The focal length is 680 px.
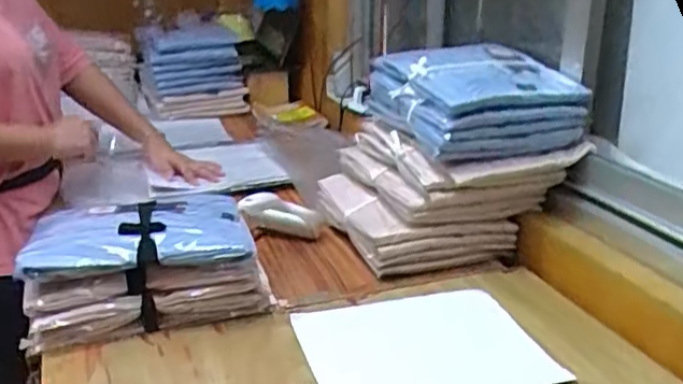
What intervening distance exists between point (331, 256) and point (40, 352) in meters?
0.453

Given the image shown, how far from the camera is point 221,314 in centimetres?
79.1

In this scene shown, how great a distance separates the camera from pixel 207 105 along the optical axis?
1.807m

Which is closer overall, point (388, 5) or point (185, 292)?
point (185, 292)

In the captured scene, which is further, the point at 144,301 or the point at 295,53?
the point at 295,53

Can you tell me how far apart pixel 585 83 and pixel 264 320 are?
544 mm

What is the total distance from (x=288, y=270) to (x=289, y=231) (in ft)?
0.337

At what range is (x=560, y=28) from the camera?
952mm

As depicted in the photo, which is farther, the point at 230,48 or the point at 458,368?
the point at 230,48

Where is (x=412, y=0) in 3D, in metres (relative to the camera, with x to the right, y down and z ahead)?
(0.149, -0.402, 1.425)

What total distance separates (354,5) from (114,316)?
3.326 ft

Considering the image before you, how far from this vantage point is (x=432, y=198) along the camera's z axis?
0.874 meters

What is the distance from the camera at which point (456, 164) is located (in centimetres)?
90.0

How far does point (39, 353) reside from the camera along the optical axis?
73.8 cm

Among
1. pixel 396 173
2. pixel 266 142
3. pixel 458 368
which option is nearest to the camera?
pixel 458 368

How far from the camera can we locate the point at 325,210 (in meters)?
1.085

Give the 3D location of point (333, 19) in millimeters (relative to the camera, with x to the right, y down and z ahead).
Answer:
(-18, -421, 1666)

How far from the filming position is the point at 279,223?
3.449ft

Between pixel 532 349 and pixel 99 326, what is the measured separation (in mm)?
522

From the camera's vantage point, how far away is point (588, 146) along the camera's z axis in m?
0.915

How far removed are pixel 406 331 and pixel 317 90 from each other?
106.3 centimetres

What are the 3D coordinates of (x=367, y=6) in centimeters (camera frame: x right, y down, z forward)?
(6.0, -43.2, 158.7)

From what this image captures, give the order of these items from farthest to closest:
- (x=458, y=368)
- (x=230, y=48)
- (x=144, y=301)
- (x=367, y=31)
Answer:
(x=230, y=48)
(x=367, y=31)
(x=458, y=368)
(x=144, y=301)
